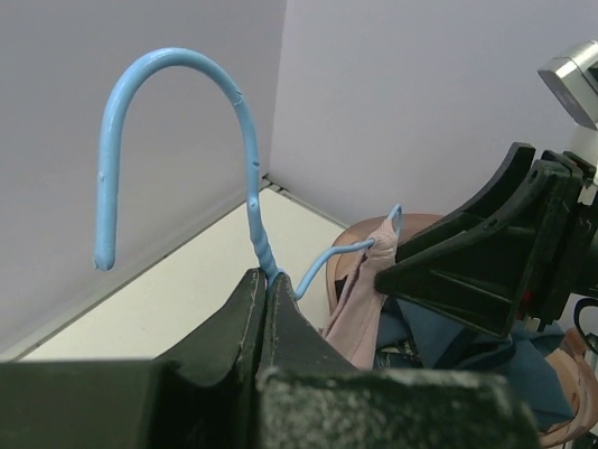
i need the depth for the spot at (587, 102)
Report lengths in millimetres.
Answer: Estimated at 233 mm.
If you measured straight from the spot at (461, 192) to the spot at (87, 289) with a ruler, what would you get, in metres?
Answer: That's roughly 0.684 m.
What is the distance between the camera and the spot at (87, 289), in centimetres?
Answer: Maybe 73.8 cm.
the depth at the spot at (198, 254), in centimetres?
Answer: That's 84.1 cm.
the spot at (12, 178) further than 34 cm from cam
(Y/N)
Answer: Y
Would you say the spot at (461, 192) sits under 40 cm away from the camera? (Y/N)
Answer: N
